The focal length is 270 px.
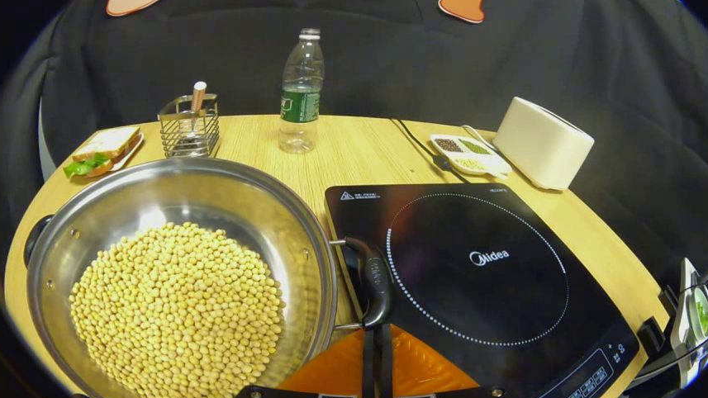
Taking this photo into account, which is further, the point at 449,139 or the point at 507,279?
the point at 449,139

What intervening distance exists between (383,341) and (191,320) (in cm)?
15.0

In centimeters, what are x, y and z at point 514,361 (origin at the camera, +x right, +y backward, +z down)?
(11.3, -12.9, 13.3)

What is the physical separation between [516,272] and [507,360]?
0.323 feet

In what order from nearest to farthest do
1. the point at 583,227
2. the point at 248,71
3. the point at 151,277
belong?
the point at 151,277
the point at 583,227
the point at 248,71

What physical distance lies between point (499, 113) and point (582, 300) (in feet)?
2.630

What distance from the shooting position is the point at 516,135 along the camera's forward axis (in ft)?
1.590

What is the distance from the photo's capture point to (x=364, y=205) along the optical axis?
255mm

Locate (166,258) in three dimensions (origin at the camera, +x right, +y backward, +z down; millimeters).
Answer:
(-172, -191, 61)

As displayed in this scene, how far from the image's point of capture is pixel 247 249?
0.223 metres

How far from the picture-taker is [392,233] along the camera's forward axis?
0.227 meters

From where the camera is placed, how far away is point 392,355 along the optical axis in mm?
99

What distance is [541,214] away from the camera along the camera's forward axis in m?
0.364

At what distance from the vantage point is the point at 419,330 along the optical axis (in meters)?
0.152

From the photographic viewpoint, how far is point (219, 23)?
42.8 cm

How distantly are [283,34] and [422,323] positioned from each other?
674 mm

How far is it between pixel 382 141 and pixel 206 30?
1.748 feet

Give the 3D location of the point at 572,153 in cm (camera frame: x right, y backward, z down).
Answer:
(41.0, -36.5, -9.9)

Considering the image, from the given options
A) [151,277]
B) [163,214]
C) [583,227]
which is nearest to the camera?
[151,277]

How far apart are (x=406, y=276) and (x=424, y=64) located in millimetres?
662

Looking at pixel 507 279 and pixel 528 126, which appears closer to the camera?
pixel 507 279

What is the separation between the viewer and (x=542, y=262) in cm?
21.4

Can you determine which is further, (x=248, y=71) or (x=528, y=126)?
(x=248, y=71)
